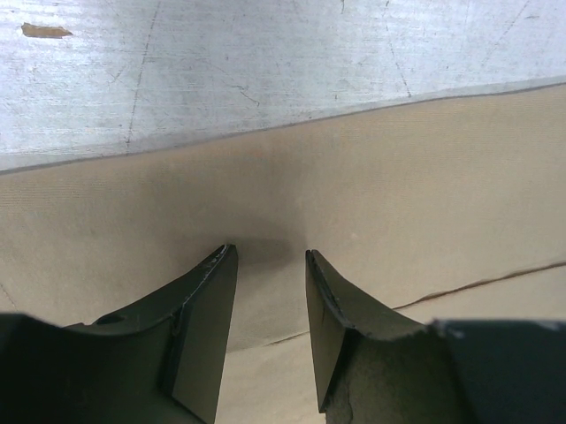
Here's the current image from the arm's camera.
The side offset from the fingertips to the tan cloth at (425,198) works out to 7.7cm to the right.
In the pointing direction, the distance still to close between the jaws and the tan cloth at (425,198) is 3.8cm.
